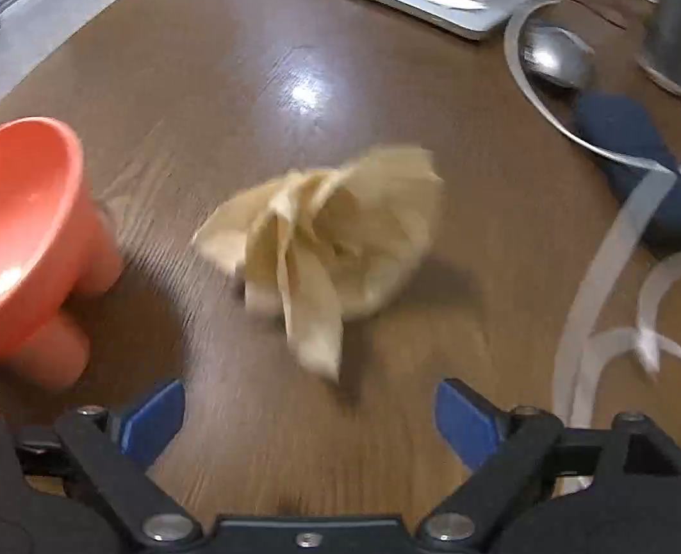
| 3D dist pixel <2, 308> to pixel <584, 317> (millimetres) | 302 |
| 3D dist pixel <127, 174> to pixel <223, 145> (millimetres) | 75 |
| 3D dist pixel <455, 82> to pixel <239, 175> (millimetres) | 205 |
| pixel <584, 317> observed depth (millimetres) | 262 |
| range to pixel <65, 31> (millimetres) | 1767 |
